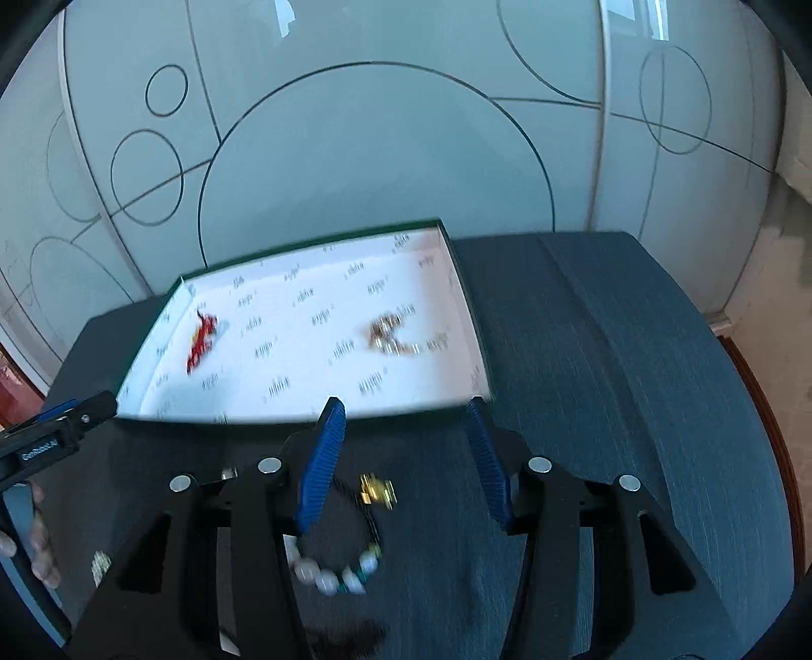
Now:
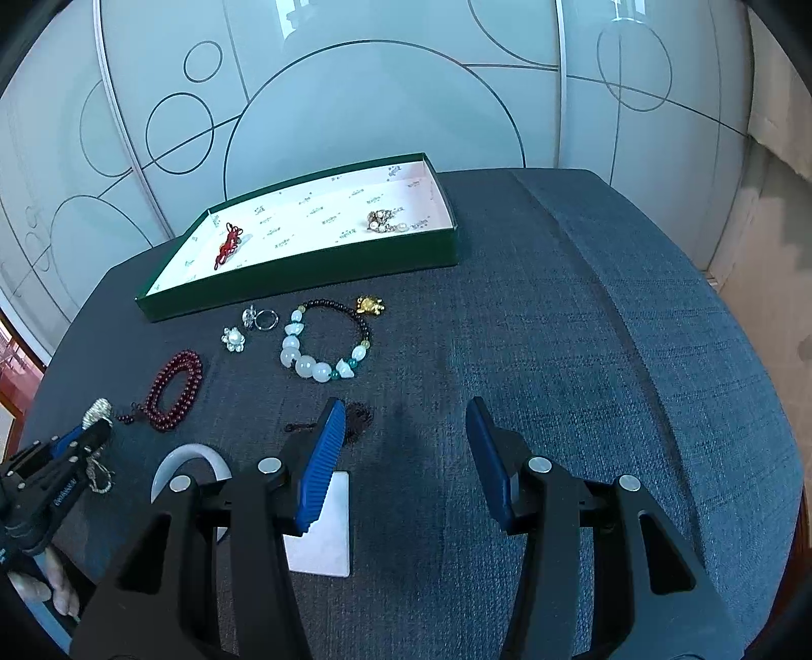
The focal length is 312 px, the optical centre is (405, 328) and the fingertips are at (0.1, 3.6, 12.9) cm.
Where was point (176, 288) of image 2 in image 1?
[145, 420]
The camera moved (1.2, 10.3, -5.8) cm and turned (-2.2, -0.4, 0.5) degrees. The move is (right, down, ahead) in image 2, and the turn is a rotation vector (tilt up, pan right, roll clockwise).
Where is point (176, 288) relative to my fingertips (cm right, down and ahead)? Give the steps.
In image 1: (145, 420)
Lens distortion: too large to triangulate
Depth by eye ≈ 23.3 cm
Right of the camera ≈ -21.5 cm
Down from the camera ≈ -3.8 cm
Offset = (right, down, depth) − fingertips = (-21.5, -3.8, 23.3) − (0.1, 3.6, 12.9) = (-21.6, -7.4, 10.4) cm
Would the fingertips close on that exact spot? no
